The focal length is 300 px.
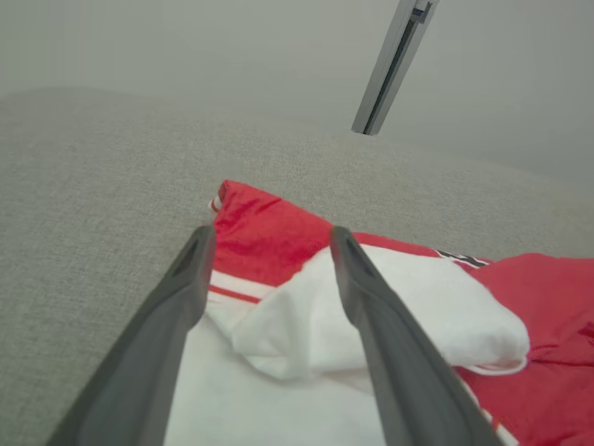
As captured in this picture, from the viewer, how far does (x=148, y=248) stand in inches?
7.16

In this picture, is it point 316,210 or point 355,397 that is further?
point 316,210

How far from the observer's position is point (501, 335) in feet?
0.429

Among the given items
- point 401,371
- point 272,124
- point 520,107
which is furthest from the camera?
point 520,107

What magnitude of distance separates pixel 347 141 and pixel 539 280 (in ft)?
0.758

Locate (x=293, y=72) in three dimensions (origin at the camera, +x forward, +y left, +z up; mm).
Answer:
(614, 8, 310)

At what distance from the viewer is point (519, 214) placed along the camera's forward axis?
0.301 metres

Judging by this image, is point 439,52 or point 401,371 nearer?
point 401,371

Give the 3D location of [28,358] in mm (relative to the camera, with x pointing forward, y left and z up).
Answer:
(127, 121, -62)

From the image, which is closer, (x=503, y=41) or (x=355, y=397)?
(x=355, y=397)

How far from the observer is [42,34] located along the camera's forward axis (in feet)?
1.863

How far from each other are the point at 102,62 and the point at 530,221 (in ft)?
2.587

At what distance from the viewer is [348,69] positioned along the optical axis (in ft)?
1.993

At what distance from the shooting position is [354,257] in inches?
3.54

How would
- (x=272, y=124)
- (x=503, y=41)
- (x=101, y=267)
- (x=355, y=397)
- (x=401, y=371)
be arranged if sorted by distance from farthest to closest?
(x=503, y=41), (x=272, y=124), (x=101, y=267), (x=355, y=397), (x=401, y=371)

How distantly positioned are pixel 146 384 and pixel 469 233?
0.859ft

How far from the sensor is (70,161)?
0.227m

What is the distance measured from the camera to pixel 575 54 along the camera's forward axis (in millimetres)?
567

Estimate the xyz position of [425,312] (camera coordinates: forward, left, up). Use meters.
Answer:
(0.136, -0.056, -0.039)

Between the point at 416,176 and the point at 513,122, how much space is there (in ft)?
1.714

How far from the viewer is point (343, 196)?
0.259m

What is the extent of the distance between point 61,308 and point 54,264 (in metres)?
0.030

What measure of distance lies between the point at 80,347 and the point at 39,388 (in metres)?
0.021
